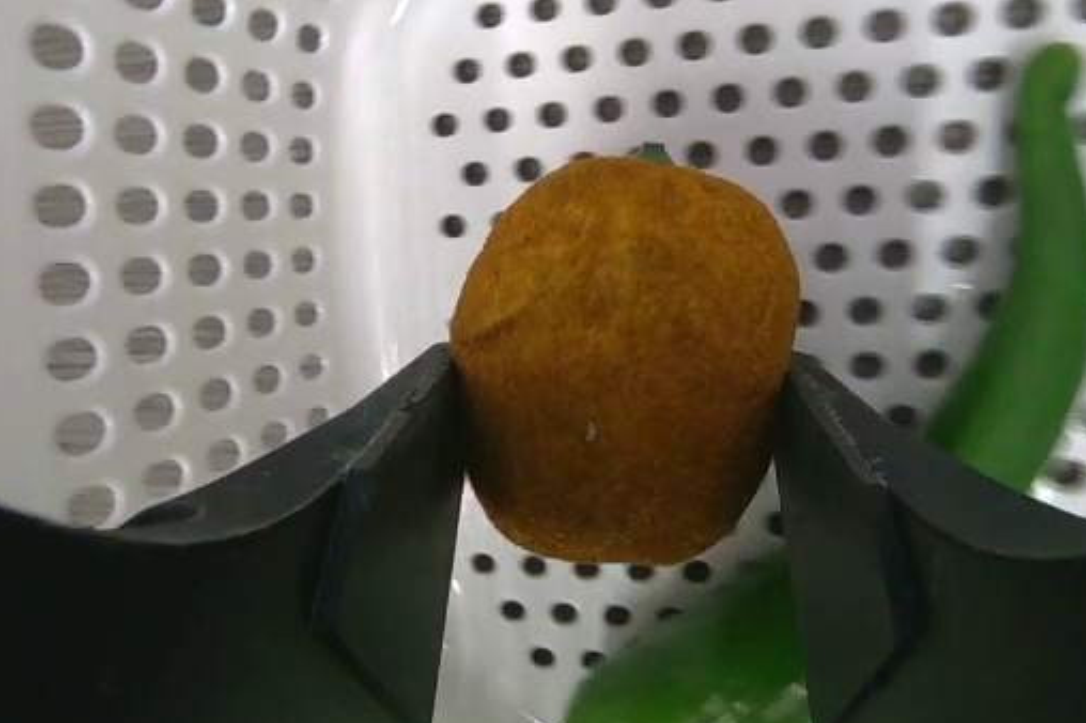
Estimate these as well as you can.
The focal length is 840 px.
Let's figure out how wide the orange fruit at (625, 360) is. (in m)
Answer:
About 0.050 m.
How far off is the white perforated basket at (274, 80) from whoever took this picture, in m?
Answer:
Depth: 0.159 m.
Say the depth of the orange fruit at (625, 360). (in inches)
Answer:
Somewhere near 4.6 in.
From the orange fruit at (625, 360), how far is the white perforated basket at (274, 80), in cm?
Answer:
Approximately 9.4 cm.
